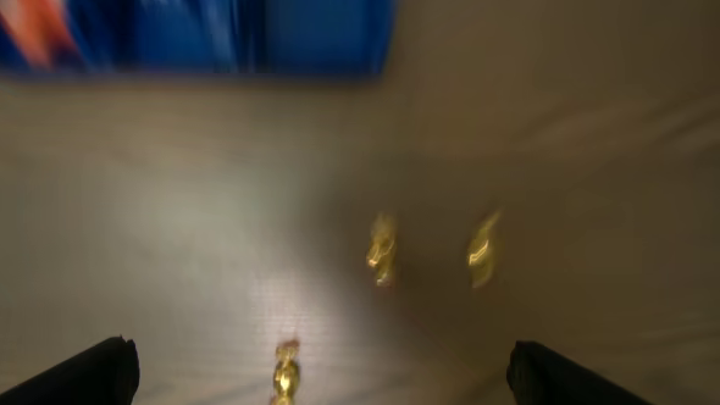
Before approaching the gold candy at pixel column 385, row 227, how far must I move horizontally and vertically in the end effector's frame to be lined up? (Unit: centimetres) Right by 4.1 cm and down by 8.1 cm
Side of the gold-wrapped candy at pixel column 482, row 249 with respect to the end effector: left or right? Right
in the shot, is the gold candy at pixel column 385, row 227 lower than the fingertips No
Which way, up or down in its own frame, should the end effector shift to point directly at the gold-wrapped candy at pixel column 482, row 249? Down
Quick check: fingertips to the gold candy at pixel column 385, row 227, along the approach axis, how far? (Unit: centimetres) Approx. 20.1 cm
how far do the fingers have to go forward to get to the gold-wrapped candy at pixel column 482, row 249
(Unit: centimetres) Approx. 19.7 cm
